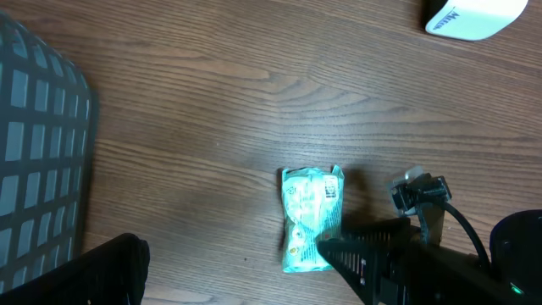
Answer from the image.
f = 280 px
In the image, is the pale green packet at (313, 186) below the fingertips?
no
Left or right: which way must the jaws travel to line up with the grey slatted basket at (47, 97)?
left
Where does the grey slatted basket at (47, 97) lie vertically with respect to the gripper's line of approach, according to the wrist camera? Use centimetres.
up by 1.7
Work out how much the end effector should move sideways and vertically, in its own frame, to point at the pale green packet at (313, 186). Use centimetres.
right by 4.9, then down by 10.4
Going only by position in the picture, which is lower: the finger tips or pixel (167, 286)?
pixel (167, 286)
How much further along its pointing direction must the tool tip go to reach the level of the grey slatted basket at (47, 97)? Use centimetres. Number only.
13.9
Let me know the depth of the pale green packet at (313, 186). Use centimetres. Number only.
32.0
